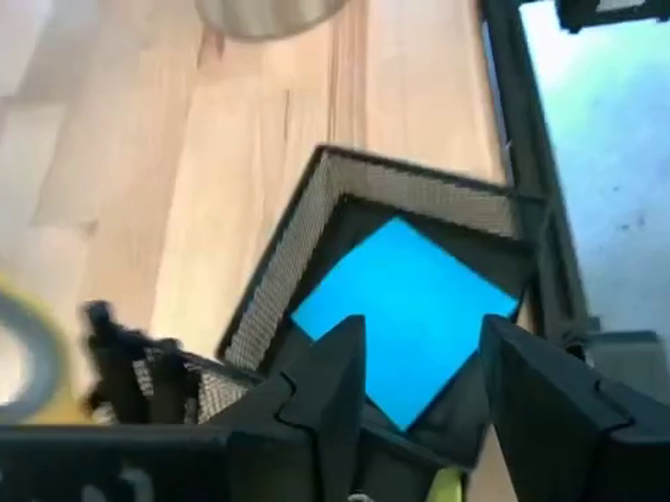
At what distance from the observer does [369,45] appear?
0.967 ft

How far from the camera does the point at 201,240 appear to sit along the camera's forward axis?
0.851ft

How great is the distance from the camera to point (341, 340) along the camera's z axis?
0.273 feet

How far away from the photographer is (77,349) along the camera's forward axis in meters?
0.25

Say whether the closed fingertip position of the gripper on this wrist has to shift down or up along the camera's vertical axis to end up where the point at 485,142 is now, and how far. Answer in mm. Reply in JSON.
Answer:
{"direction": "up", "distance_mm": 81}

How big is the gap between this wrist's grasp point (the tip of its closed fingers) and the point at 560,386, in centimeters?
4.4

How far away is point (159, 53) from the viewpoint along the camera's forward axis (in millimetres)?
333

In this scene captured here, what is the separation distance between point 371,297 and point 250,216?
0.09 meters

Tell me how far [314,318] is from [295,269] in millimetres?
26

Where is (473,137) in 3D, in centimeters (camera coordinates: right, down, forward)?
(7.9, -6.5, 25.2)

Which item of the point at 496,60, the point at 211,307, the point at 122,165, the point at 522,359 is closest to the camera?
the point at 522,359

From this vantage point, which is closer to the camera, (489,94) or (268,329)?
(268,329)

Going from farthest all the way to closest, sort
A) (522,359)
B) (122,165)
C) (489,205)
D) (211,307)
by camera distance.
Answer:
1. (122,165)
2. (211,307)
3. (489,205)
4. (522,359)

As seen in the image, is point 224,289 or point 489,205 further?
point 224,289

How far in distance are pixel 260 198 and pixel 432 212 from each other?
9.8 cm

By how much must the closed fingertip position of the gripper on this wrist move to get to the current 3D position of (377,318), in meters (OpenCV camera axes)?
(0.002, 0.012, 0.107)

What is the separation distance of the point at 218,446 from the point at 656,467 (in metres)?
0.05

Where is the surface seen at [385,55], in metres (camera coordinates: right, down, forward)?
(0.033, -0.126, 0.288)

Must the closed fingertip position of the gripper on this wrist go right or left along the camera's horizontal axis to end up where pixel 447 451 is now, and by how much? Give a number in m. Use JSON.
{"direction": "right", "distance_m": 0.029}

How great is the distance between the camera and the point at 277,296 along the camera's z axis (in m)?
0.22

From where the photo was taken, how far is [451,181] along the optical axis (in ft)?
0.69

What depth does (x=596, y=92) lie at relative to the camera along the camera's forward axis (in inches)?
43.03

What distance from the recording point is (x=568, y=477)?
6.5 centimetres

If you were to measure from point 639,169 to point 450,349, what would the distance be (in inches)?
41.32

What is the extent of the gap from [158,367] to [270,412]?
0.09m

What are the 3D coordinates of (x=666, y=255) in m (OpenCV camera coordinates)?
(0.707, 0.010, 0.905)

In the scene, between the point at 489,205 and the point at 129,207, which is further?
the point at 129,207
